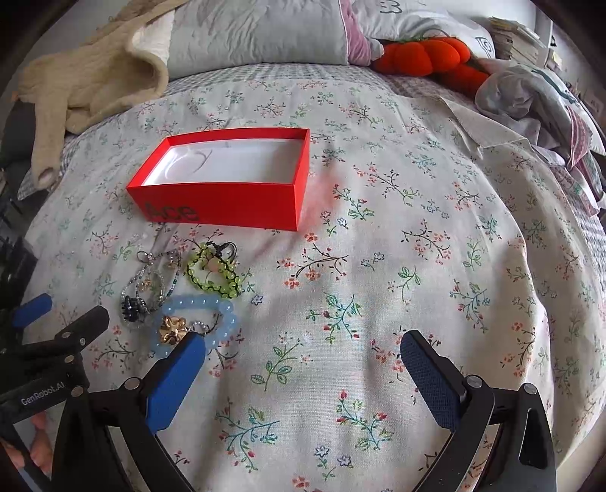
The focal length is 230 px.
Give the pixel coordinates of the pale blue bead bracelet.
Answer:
(197,322)

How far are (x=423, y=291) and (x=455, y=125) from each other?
0.375 m

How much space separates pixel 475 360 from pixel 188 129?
540 millimetres

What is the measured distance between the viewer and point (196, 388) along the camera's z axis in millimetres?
141

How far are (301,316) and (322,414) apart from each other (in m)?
0.074

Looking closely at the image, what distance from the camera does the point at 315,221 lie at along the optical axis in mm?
214

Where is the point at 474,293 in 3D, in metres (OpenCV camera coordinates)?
(0.159, 0.025, 0.175)

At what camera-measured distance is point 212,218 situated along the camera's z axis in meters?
0.210

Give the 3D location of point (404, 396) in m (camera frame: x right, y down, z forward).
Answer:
(0.072, 0.093, 0.139)

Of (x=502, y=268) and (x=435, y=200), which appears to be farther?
(x=435, y=200)

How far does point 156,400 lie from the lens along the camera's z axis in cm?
5.7

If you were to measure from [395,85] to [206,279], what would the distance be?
700 millimetres

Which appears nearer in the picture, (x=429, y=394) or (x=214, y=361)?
(x=429, y=394)

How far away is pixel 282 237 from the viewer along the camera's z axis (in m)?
0.209

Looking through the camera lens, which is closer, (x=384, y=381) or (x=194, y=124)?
(x=384, y=381)

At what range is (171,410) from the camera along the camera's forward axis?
6.4 cm

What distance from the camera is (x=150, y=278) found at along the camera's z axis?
19.4cm

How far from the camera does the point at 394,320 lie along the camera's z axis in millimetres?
171
